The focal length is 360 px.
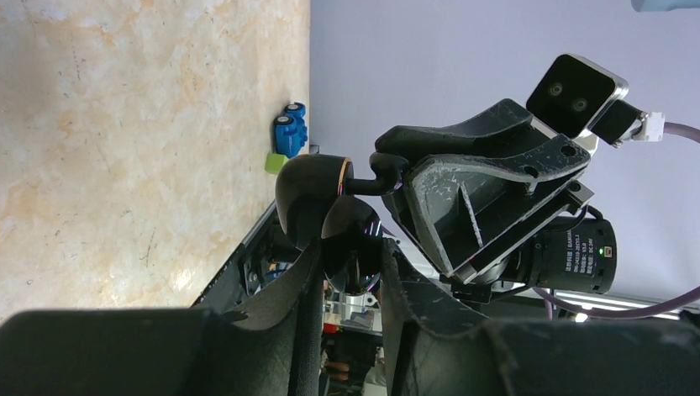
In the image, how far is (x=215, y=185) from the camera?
1.261 feet

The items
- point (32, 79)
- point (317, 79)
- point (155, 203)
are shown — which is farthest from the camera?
point (317, 79)

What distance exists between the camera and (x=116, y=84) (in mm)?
238

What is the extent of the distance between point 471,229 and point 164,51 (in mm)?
260

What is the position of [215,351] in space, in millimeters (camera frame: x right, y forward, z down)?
(-14, 37, 16)

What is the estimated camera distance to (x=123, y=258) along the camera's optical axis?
26.3 cm

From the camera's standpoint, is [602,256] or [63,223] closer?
[63,223]

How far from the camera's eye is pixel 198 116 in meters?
0.34

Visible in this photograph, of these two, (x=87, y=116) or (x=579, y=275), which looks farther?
(x=579, y=275)

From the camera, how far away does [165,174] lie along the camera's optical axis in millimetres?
301

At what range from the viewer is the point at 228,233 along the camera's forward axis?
0.43 meters

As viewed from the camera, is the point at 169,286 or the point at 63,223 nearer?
the point at 63,223

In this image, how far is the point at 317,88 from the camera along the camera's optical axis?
2.434 feet

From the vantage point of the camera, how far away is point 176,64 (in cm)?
29.6

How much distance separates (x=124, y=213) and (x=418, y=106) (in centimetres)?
58.7

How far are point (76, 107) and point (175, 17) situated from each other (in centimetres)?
11.8

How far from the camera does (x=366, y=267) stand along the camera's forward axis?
0.13m

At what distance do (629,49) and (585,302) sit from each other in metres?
0.56

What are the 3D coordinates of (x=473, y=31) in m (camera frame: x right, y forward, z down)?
(0.223, 0.649, -0.300)

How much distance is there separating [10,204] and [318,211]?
163 millimetres

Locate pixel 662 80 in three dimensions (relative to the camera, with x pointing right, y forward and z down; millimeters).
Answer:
(555, 632, -209)

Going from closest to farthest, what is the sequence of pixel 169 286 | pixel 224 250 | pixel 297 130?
pixel 169 286, pixel 224 250, pixel 297 130

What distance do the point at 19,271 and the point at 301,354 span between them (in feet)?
0.66
